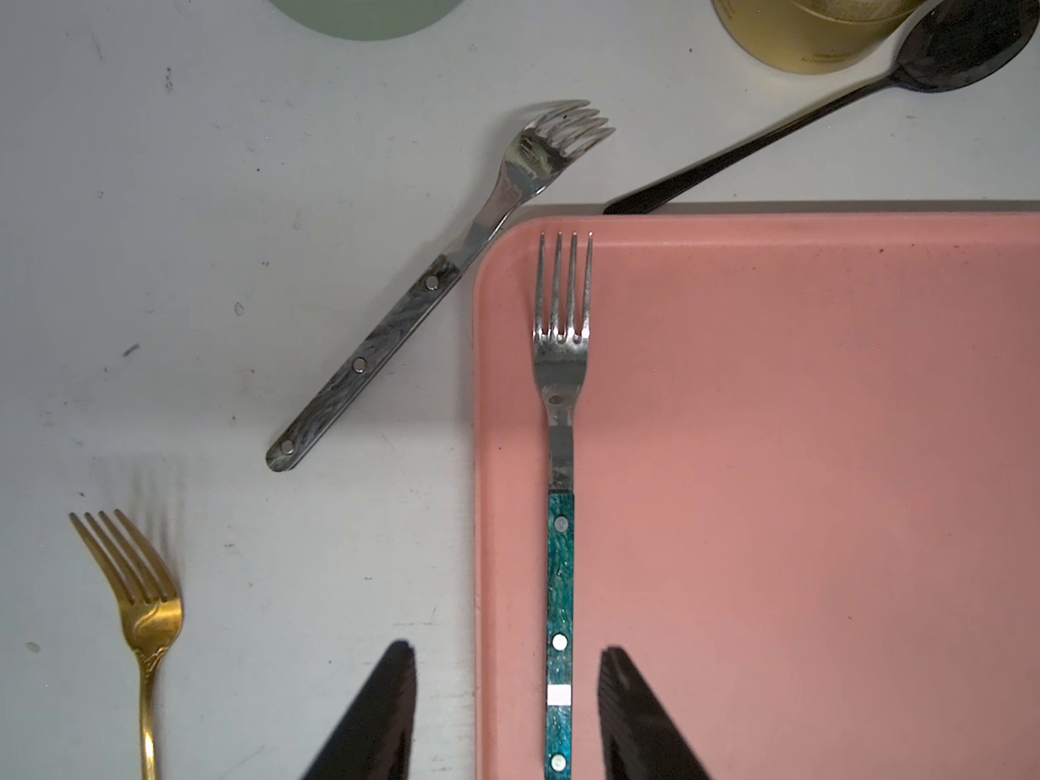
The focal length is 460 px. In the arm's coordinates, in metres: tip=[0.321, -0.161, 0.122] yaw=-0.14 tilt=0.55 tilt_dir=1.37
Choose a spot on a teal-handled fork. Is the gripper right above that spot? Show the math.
Teal-handled fork: at (561, 570)
Spot straight below the gripper: (501, 544)
Gap right in the image ≈ 0.026 m
Gap up in the image ≈ -0.010 m
Image right, in the arm's axes = (cos(yaw), sin(yaw)) = (cos(-0.14), sin(-0.14)) = (0.990, -0.140)
Image up, in the arm's axes = (-sin(yaw), cos(yaw)) = (0.140, 0.990)
Move = gap right × image right + gap up × image up = 0.026 × (0.990, -0.140) + (-0.010) × (0.140, 0.990) = (0.024, -0.014) m
New position = tip + move = (0.321, -0.161) + (0.024, -0.014) = (0.345, -0.175) m
Distance to move = √(0.024² + (-0.014)²) = 0.028 m
Lined up (within 0.02 m)? 0.028 ≥ 0.02, so no
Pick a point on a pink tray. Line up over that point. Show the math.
Pink tray: at (859, 498)
Spot straight below the gripper: (501, 544)
Gap right in the image ≈ 0.161 m
Gap up in the image ≈ 0.018 m
Image right, in the arm's axes = (cos(yaw), sin(yaw)) = (cos(-0.14), sin(-0.14)) = (0.990, -0.140)
Image up, in the arm's axes = (-sin(yaw), cos(yaw)) = (0.140, 0.990)
Move = gap right × image right + gap up × image up = 0.161 × (0.990, -0.140) + 0.018 × (0.140, 0.990) = (0.162, -0.005) m
New position = tip + move = (0.321, -0.161) + (0.162, -0.005) = (0.483, -0.166) m
Distance to move = √(0.162² + (-0.005)²) = 0.162 m
Lined up already (within 0.02 m)? 0.162 ≥ 0.02, so no
